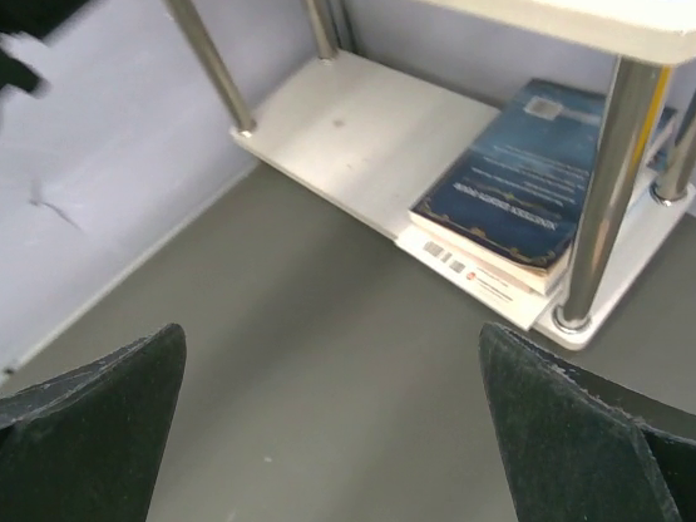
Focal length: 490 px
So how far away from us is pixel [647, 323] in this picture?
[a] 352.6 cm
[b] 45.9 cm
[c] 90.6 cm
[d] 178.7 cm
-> b
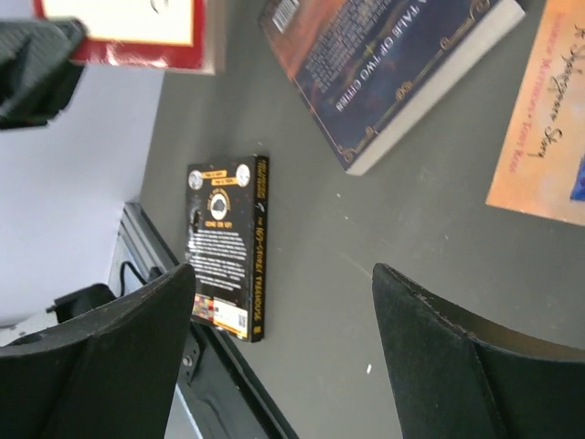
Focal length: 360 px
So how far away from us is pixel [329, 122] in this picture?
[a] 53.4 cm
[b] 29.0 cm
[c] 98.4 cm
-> b
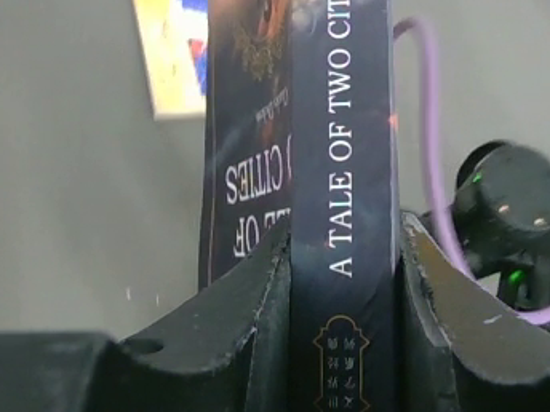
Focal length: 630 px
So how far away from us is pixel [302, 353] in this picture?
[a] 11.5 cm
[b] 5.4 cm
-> a
